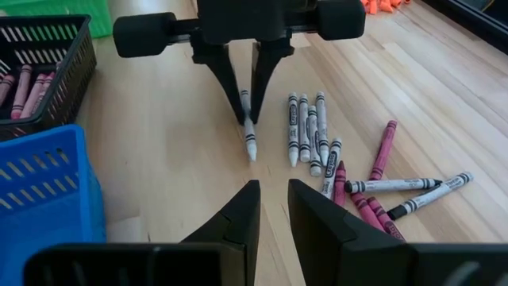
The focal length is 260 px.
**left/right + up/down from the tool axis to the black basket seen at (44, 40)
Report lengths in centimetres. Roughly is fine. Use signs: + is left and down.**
[+23, -6]

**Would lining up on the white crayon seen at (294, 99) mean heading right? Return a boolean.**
true

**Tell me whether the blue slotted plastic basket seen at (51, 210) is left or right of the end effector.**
left

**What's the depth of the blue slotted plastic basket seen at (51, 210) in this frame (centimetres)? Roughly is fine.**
19

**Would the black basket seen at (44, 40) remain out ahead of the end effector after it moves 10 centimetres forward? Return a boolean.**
true

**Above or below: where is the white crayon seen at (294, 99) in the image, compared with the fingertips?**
above

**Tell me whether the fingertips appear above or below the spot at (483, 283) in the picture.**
above

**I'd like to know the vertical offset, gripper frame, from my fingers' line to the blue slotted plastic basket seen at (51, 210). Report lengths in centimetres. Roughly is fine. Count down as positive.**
+6

